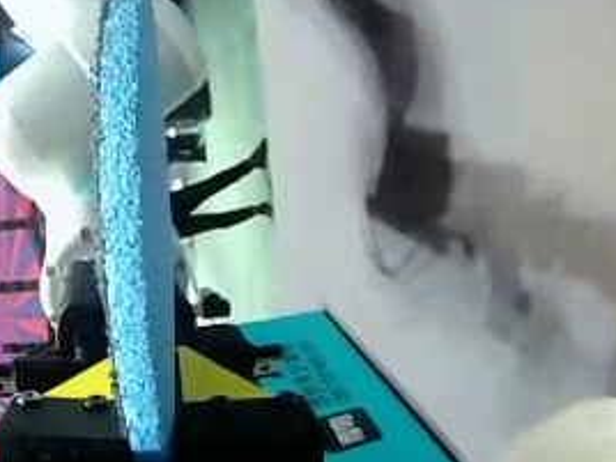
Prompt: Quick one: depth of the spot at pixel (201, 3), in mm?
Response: About 4932 millimetres.

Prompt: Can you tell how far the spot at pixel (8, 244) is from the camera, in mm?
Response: About 5693 millimetres.

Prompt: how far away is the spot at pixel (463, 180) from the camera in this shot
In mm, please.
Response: About 356 millimetres.

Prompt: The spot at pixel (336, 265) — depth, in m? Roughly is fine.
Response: About 0.63 metres.

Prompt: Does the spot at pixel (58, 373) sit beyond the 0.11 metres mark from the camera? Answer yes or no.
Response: Yes.

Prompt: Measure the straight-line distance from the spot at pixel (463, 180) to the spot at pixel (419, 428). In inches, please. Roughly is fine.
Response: About 9 inches.

